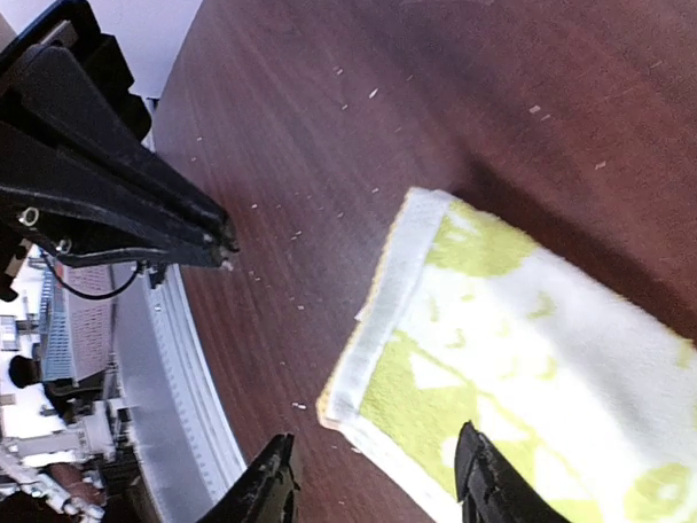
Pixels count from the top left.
To center the towel at column 483, row 328 on the gripper's axis, what sideways and vertical motion is required?
right 37 millimeters; up 7 millimeters
How far forward, along the gripper's axis, is the towel at column 483, row 328 from the tips of the jaws?
46 millimeters
